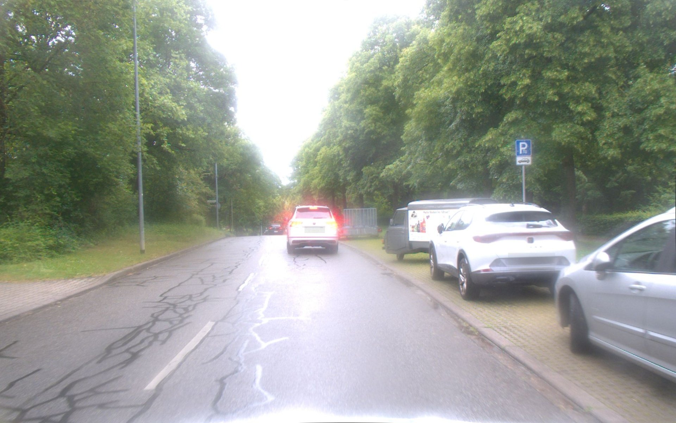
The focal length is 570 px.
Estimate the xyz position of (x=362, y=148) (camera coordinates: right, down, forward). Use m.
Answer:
(1.42, -4.17, 41.99)

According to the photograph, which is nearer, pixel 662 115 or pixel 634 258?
pixel 634 258

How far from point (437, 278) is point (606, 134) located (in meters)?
7.36

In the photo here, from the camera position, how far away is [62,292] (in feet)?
39.2

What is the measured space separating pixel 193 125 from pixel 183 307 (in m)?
26.2

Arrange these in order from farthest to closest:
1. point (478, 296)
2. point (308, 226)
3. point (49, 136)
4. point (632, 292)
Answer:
point (308, 226), point (49, 136), point (478, 296), point (632, 292)

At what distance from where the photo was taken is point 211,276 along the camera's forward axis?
13.6 metres

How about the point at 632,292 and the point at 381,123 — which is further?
the point at 381,123

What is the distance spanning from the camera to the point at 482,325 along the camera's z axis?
7451 mm

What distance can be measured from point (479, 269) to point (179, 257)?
14986 mm

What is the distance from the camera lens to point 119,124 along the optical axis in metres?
22.0

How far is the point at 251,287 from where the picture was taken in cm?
1114

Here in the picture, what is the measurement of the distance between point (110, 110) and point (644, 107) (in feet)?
56.7

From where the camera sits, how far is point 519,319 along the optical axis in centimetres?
763

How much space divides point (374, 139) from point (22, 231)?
29097 mm

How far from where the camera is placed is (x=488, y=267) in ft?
29.1

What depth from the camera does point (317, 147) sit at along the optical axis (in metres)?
56.1

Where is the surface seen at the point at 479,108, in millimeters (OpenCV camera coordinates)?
(4173, -2925, 17475)

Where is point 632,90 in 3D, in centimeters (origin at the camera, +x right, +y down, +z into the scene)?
(816, -317, 1607)

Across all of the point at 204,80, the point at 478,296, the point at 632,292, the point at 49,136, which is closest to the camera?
the point at 632,292

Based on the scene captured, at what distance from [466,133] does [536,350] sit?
12982mm

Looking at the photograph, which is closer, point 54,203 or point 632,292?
point 632,292

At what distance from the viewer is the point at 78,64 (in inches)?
669
